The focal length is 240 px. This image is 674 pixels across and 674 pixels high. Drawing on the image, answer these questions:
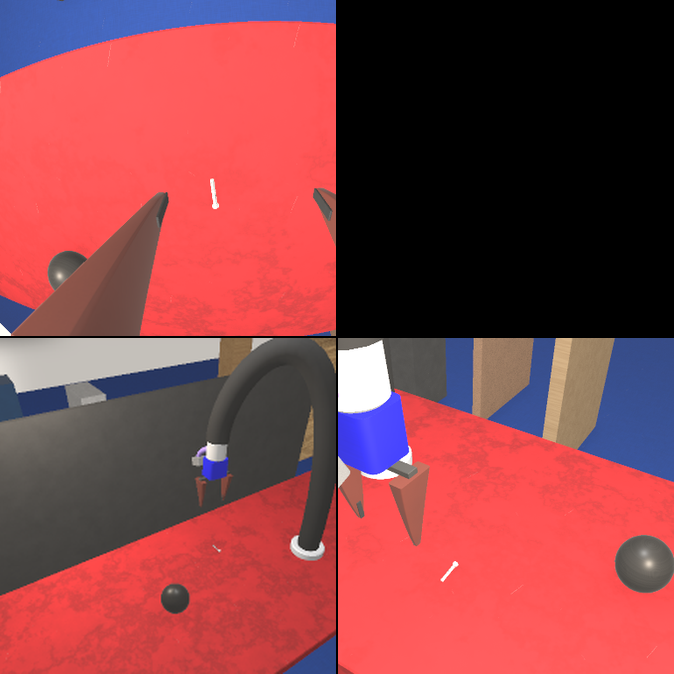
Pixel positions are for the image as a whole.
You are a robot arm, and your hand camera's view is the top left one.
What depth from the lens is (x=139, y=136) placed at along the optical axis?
0.766ft

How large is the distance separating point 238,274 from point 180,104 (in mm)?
223

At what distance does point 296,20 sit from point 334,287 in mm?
863

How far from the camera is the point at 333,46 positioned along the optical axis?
15.4 cm

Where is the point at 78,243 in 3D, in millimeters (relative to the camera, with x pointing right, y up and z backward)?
(-133, -106, -327)

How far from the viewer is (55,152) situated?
267 mm

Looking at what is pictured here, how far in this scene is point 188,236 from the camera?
27.3 cm

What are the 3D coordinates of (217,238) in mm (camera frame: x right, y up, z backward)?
(54, -80, -266)

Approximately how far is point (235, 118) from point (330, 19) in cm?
85.3

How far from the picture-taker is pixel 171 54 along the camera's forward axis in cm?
19.4

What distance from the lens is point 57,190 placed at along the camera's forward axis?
29.2 cm

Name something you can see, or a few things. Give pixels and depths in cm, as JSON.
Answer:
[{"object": "bolt", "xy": [213, 194], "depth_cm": 23.7}, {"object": "ball", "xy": [63, 266], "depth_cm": 28.5}]

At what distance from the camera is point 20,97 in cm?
25.0

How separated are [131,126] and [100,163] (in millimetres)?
57

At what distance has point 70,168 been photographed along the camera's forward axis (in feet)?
0.888
